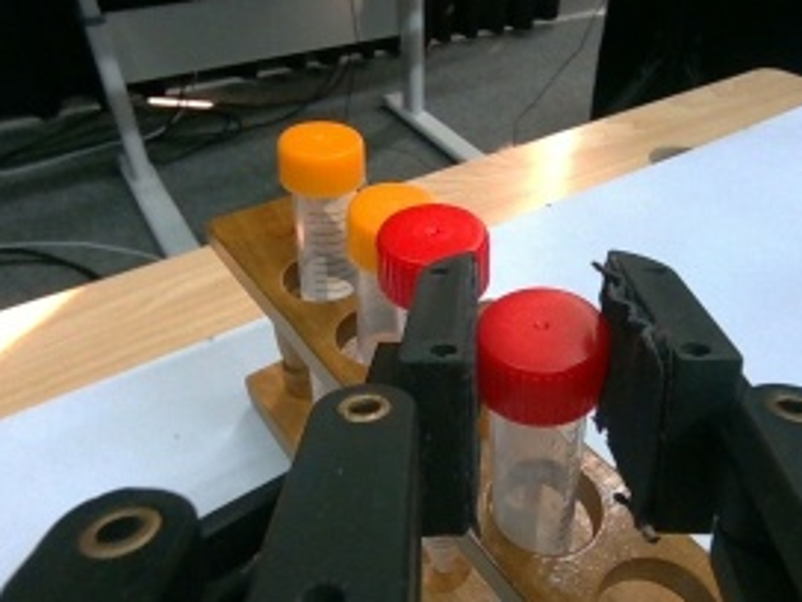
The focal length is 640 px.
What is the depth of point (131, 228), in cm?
139.5
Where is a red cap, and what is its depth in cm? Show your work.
Location: (544, 343)
Endpoints: (544, 290), (544, 426)
Size in the image = 426 - 290 = 136 px
Physical size ≈ 1.9 cm
Depth = focal length · physical size / size in the image = 640 · 1.9 / 136 = 8.9 cm
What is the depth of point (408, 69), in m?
1.721
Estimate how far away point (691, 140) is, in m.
0.500
